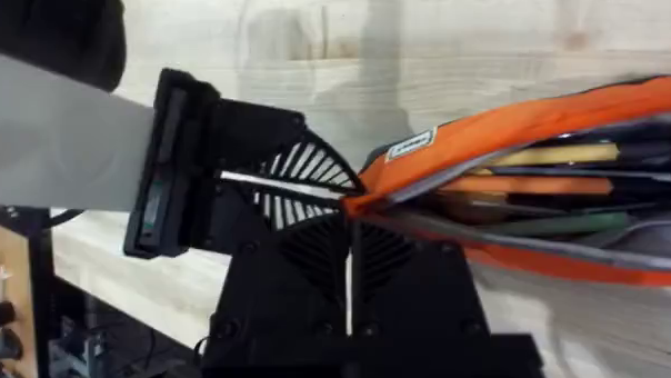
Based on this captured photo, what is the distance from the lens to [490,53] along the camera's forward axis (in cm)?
28.6

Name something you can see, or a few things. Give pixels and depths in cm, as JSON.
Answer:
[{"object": "pens", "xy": [546, 171], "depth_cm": 24.2}]

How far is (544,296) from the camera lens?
28.6cm

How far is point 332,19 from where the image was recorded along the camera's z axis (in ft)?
1.17

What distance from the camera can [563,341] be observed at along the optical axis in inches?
11.11

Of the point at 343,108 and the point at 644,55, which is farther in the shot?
the point at 343,108

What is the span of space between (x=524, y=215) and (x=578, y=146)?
52 millimetres

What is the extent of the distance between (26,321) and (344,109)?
151.6 centimetres

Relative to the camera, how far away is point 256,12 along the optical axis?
40.7 centimetres

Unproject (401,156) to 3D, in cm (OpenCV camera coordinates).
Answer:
(4.2, -2.1, 25.5)

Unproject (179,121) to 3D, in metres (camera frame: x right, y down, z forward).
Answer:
(-0.083, -0.036, 0.217)

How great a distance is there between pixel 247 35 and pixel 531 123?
314 millimetres

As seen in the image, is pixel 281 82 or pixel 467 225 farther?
pixel 281 82

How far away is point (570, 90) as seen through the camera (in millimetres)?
261

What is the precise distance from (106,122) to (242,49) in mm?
260

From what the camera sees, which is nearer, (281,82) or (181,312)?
(281,82)

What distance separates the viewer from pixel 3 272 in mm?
1397

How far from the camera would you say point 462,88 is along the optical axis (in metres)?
0.30
